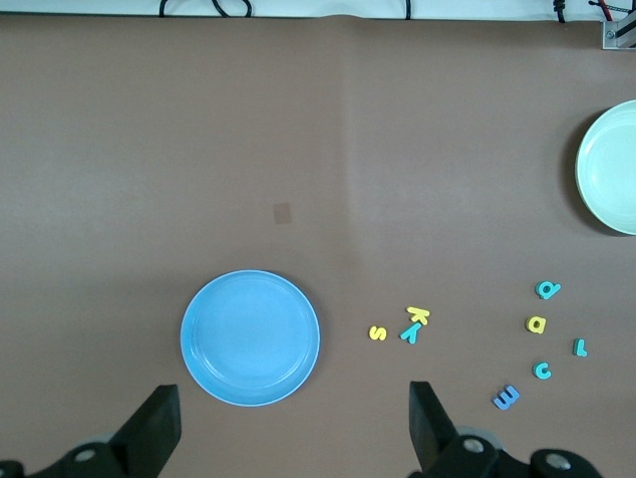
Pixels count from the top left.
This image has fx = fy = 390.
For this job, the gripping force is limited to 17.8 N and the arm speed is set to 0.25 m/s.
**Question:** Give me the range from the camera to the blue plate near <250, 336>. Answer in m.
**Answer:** 0.572 meters.

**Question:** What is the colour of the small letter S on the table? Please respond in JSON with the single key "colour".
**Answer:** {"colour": "yellow"}

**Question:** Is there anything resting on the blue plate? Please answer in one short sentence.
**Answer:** No, the blue plate is empty.

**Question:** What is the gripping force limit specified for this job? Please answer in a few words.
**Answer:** 17.8 N

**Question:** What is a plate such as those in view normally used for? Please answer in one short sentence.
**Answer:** A plate is normally used for holding or serving food.

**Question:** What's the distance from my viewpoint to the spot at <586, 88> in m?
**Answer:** 0.580 meters.

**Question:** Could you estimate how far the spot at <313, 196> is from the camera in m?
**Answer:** 0.574 meters.

